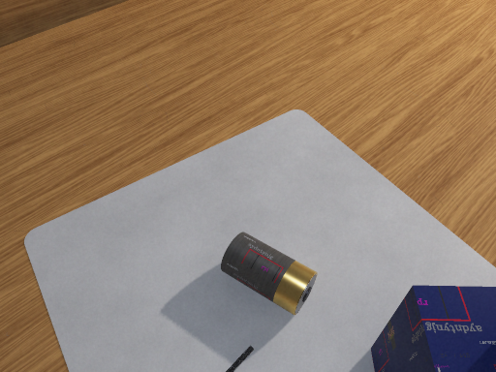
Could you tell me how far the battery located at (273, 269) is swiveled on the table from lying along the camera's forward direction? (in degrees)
about 55°
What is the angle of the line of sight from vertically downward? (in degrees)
about 41°
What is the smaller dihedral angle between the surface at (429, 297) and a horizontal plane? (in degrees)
about 0°
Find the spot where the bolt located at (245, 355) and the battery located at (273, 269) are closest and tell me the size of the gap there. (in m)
about 0.03 m
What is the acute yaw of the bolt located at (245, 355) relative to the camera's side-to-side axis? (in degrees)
about 46°
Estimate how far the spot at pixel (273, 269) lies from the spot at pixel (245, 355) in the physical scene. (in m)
about 0.06 m
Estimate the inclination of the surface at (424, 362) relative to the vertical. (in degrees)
about 0°
